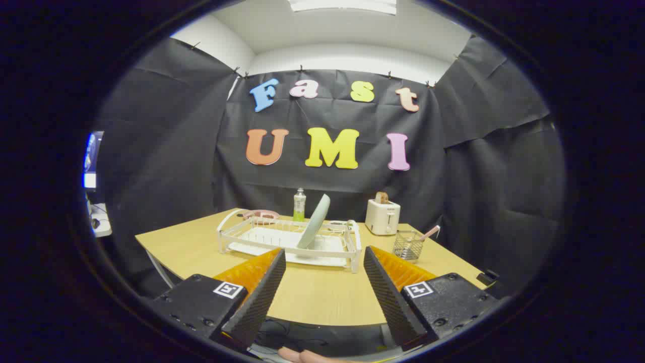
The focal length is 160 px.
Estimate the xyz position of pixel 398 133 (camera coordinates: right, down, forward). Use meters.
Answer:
(0.526, -0.436, 1.055)

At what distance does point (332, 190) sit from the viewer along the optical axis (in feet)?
3.540

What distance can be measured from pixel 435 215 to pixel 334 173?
0.841 meters

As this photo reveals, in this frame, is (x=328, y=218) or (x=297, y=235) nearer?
(x=297, y=235)

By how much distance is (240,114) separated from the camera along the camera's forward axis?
1.054 m

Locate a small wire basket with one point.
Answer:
(408, 245)

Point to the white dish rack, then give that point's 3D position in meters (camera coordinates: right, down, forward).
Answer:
(289, 241), at (-0.134, 0.230, 0.544)

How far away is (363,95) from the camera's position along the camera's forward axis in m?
1.076

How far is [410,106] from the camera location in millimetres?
1039

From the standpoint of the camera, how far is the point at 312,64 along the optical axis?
3.562 ft

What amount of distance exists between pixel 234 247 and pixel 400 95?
60.80 inches

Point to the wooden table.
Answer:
(322, 295)

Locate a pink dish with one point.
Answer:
(261, 215)

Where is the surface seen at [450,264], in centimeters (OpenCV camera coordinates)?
(38.0, 28.0, 32.3)

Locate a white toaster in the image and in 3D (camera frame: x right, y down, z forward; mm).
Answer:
[382,217], at (256, 167, 708)

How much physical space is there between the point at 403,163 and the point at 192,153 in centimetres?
147.5

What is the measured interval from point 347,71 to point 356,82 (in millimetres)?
172

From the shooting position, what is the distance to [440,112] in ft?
3.143

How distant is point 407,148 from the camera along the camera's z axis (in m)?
1.045

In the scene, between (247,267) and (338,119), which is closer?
(247,267)

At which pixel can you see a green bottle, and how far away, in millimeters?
(299, 205), 803 millimeters

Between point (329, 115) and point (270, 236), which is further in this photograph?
point (329, 115)

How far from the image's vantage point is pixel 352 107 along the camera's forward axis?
108.0 centimetres
